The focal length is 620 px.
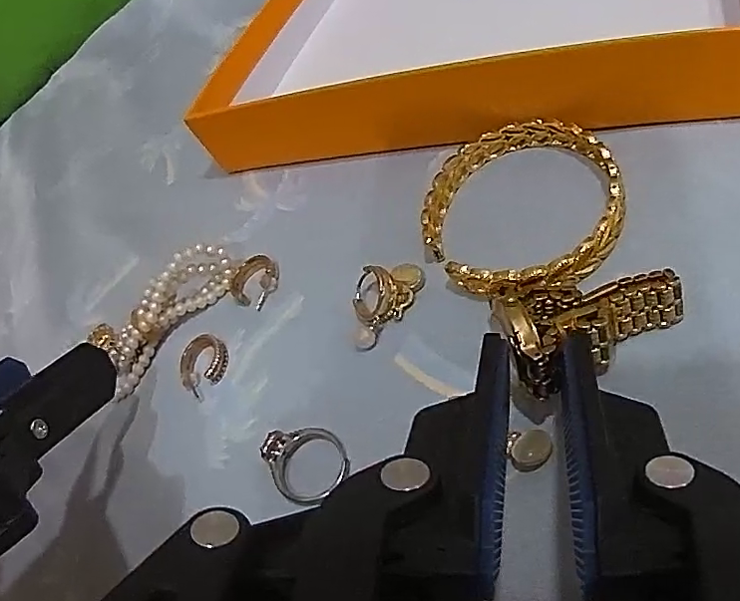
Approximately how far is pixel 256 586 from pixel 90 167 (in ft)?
1.05

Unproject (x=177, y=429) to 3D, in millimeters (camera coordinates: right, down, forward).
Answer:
(-61, 41, 184)

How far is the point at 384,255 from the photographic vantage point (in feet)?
0.59

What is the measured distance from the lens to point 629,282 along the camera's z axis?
5.03 inches

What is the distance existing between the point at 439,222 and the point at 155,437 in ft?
0.37

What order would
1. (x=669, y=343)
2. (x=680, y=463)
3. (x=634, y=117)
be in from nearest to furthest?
(x=680, y=463), (x=669, y=343), (x=634, y=117)

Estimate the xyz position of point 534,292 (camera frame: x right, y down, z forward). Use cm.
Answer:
(3.9, -0.2, 14.5)

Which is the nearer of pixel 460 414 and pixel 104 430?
pixel 460 414

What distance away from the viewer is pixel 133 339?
0.666ft

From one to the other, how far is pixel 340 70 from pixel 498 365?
0.606 ft

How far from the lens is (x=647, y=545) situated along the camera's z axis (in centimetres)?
6.8

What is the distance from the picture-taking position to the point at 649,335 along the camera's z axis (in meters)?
0.13

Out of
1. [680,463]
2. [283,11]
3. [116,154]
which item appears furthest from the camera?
[116,154]

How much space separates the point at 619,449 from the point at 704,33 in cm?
10.7

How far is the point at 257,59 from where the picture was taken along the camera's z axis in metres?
0.26

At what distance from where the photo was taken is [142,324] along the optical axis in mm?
202

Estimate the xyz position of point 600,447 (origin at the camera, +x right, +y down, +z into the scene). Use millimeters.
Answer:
(33, 23, 86)

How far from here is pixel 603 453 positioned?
0.08 meters

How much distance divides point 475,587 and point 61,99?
51.0cm

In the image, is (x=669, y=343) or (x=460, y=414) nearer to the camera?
(x=460, y=414)

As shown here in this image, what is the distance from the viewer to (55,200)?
337 millimetres

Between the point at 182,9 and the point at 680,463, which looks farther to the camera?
the point at 182,9

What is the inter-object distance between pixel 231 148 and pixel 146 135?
114 mm
